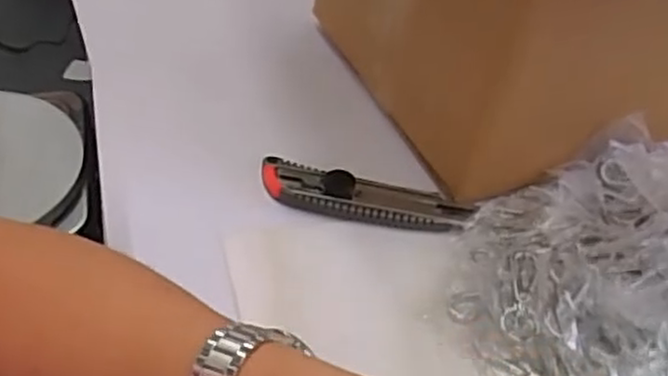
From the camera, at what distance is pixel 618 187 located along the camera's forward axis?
19.09 inches

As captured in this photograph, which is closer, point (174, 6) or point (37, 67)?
point (174, 6)

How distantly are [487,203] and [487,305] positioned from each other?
0.08 m

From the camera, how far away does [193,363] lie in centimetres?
30.3

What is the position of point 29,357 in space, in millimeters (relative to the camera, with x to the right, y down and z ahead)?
(-139, 77, 324)

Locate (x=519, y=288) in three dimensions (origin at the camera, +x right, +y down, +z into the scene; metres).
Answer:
(0.109, 0.059, 0.419)

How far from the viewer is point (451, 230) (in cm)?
47.4

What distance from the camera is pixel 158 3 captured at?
3.435 ft

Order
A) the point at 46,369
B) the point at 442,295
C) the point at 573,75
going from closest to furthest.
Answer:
1. the point at 46,369
2. the point at 442,295
3. the point at 573,75

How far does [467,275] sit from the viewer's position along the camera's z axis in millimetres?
445

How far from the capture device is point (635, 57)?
1.571 ft

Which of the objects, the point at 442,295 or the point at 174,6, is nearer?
the point at 442,295

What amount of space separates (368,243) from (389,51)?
0.16 m

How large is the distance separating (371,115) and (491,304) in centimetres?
18.2

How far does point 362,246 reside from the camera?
0.46 m

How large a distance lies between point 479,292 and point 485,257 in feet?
0.10

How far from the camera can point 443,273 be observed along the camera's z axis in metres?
0.45

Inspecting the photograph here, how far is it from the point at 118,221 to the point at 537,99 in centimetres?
30.4

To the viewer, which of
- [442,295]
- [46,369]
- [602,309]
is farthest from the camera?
[442,295]

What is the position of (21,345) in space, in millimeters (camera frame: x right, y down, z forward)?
(-143, 72, 325)

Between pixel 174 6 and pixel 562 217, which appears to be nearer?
pixel 562 217

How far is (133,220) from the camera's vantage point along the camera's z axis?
1.560ft

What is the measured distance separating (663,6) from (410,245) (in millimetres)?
222
